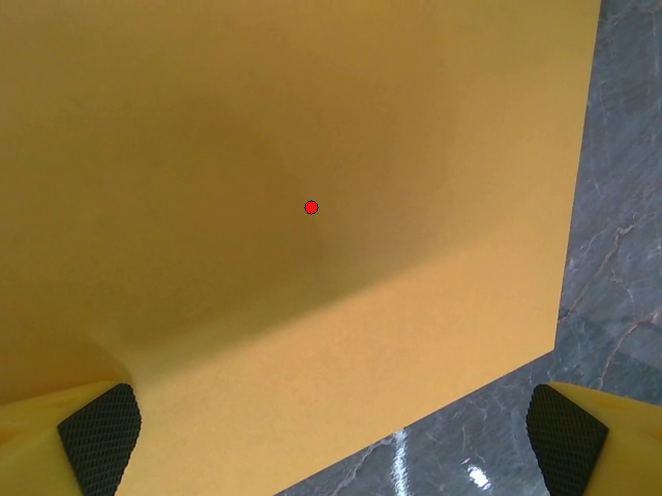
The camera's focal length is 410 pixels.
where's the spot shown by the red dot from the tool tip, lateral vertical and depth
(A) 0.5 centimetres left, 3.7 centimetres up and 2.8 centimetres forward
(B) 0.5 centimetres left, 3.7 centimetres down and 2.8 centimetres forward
(A) 0.5 centimetres left, 3.7 centimetres up and 2.8 centimetres forward

